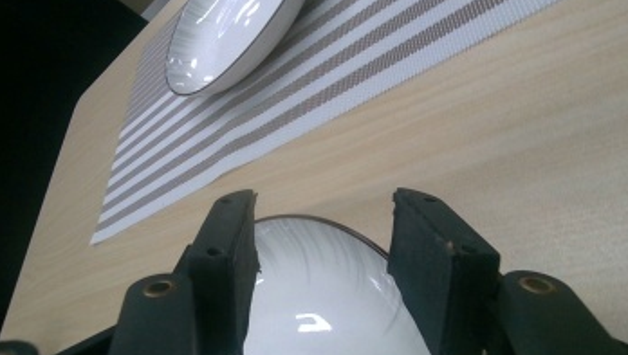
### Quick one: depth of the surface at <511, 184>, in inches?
6.2 in

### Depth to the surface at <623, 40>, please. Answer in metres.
0.153 m

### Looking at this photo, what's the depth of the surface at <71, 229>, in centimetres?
47.3 cm

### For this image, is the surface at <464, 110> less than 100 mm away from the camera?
no

